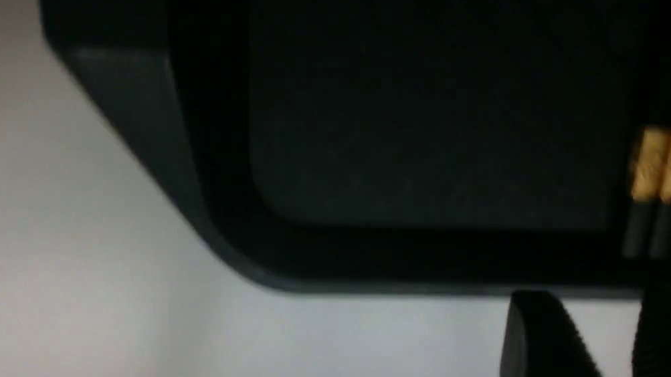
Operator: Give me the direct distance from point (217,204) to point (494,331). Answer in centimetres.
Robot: Point (217,204) and point (494,331) sit about 10.2 cm from each other.
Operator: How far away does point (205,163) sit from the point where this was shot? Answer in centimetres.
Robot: Looking through the camera, point (205,163) is about 15.3 cm away.
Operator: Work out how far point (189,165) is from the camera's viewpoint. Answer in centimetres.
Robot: The picture puts point (189,165) at a depth of 14.8 cm.
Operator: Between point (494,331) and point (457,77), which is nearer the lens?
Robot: Weighing point (457,77) against point (494,331) for camera distance, the nearer is point (457,77).
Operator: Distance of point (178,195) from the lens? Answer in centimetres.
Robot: Point (178,195) lies at roughly 15.5 cm from the camera.
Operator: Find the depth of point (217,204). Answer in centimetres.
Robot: Point (217,204) is at a depth of 16.1 cm.
